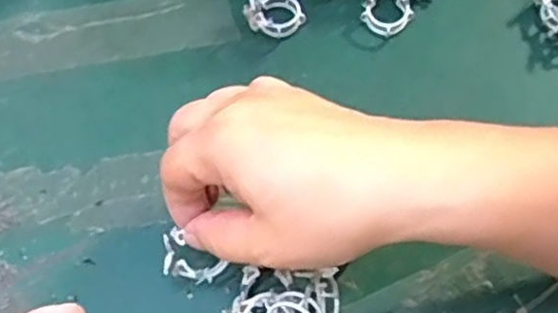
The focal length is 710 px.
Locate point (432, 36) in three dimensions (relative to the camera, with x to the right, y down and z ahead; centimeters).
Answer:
(8.4, -6.6, 39.0)

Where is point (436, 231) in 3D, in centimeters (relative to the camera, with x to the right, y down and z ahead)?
(5.5, 2.6, 25.2)

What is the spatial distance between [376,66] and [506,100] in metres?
0.069

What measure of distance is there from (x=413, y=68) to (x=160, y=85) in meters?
0.137

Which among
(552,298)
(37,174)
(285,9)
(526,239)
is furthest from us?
(285,9)

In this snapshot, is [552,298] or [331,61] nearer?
[552,298]

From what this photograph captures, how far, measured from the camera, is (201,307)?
324 mm

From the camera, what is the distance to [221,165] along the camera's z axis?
0.262 m

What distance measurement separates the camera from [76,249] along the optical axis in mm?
339

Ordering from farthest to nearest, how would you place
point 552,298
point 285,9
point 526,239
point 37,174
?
point 285,9 > point 37,174 > point 552,298 > point 526,239

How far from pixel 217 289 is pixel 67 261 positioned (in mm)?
74

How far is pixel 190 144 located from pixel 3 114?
0.519 ft

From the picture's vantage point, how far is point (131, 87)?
383 mm

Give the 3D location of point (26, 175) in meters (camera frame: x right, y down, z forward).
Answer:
(-0.130, 0.010, 0.360)

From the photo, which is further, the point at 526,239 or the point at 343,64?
the point at 343,64

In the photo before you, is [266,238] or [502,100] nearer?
[266,238]

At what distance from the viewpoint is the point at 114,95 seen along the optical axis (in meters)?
0.382

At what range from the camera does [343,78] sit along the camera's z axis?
15.00 inches

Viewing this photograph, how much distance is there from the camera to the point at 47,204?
352 mm

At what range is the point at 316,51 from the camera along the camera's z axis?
0.390m

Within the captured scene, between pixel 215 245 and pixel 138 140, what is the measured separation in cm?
10.3

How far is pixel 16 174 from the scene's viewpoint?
36.1 centimetres

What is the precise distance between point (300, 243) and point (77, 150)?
0.526ft
